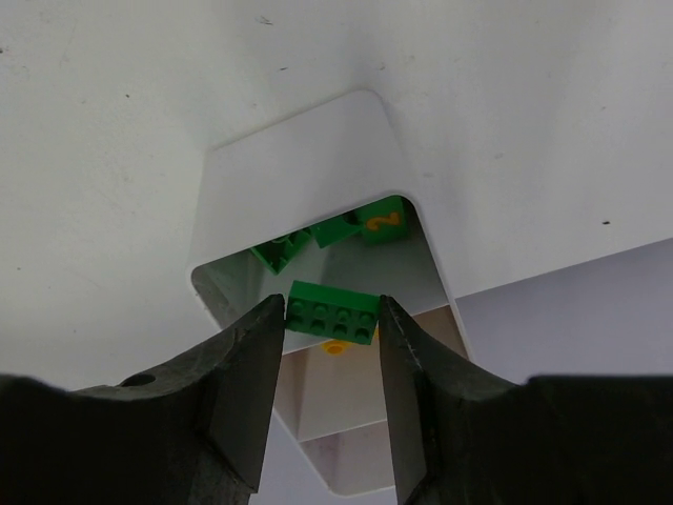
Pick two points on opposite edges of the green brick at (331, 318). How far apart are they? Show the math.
True size ~ 1.8 cm
Edges: (328, 337), (337, 288)
Apparent size = sqrt((337 - 328)**2 + (337 - 288)**2) = 50 px
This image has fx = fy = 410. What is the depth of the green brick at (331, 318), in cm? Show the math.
Depth = focal length * true size / apparent size = 410 * 1.8 / 50 = 14.8 cm
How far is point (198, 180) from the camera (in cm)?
21.2
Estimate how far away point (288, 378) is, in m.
0.21
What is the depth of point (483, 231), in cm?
27.8
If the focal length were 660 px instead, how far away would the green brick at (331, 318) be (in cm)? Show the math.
Depth = focal length * true size / apparent size = 660 * 1.8 / 50 = 23.8 cm
